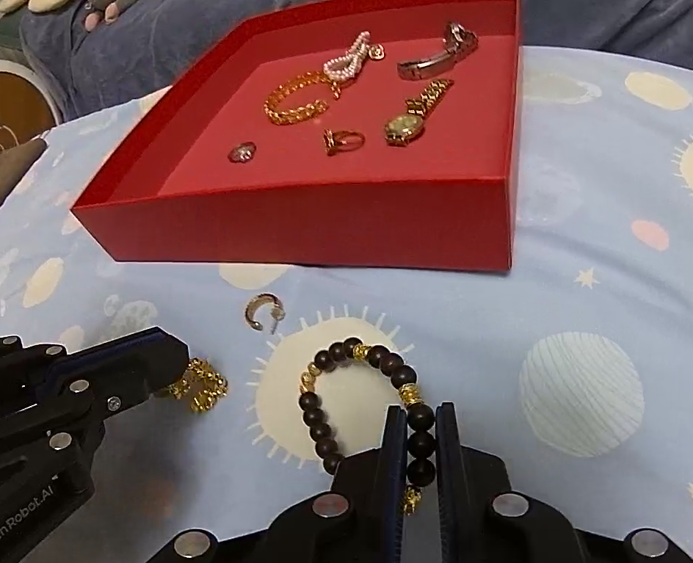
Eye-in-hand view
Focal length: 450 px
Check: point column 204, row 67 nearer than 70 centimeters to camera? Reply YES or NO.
YES.
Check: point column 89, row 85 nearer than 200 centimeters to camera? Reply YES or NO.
YES.
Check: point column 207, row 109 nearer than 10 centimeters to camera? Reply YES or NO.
NO.
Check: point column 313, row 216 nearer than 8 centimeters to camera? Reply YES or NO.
NO.
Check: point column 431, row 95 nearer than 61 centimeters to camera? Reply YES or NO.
YES.
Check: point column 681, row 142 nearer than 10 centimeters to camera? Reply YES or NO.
NO.
